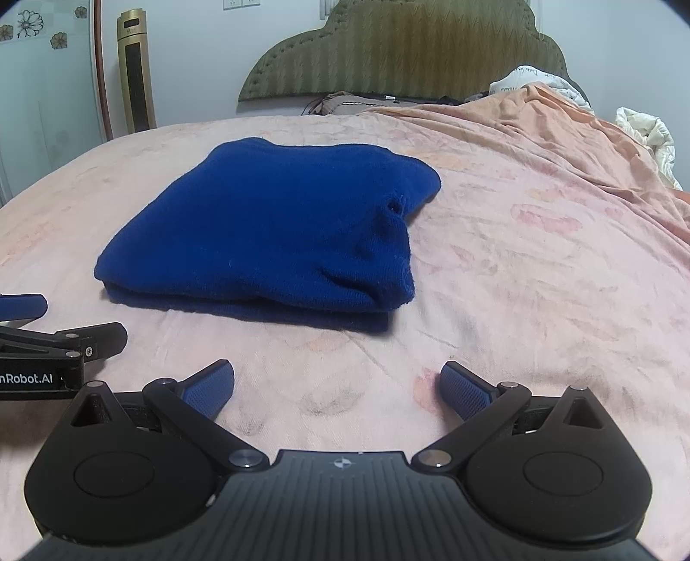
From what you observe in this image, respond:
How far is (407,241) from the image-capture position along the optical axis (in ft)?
0.574

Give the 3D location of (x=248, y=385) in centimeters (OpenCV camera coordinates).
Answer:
(-4.4, 4.4, 14.1)

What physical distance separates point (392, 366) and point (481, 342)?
5.2 cm

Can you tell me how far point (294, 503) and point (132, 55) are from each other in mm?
1538

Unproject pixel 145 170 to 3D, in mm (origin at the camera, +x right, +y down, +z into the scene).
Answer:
(-303, -185, 405)

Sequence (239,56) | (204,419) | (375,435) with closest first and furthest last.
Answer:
(204,419), (375,435), (239,56)

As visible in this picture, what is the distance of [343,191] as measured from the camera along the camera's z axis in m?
0.224

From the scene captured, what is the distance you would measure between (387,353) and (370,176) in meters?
0.147

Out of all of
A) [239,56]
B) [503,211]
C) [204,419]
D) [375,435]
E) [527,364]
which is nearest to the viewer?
[204,419]

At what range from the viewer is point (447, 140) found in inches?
19.16

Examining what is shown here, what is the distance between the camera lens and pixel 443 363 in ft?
0.497

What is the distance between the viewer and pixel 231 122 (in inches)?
25.27

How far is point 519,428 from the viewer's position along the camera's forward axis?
0.079 m

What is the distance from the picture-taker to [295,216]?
21.0 centimetres

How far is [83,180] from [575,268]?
69.9 cm

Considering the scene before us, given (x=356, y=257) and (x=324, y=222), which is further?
(x=324, y=222)

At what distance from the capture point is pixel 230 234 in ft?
0.657

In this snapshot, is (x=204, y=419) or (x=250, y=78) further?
(x=250, y=78)

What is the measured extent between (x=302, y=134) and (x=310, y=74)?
3.370 feet

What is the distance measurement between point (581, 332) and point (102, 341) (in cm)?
27.9

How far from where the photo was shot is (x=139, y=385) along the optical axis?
13.7 centimetres

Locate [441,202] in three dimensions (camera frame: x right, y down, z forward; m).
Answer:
(0.097, -0.086, 0.297)

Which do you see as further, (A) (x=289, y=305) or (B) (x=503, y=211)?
(B) (x=503, y=211)
